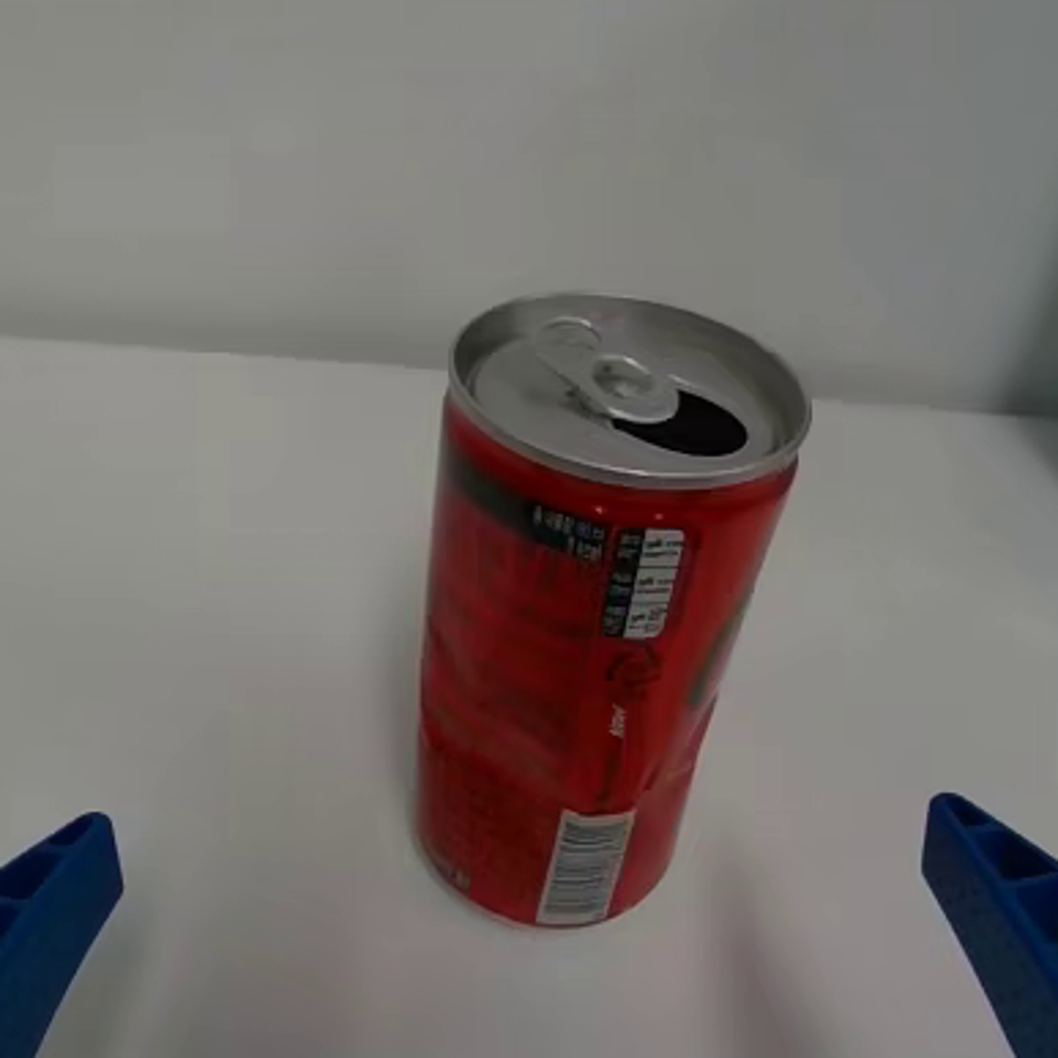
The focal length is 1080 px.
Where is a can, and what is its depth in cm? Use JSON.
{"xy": [602, 518], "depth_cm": 13.6}
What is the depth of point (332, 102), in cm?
31.8
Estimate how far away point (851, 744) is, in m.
0.242
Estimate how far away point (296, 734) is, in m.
0.226
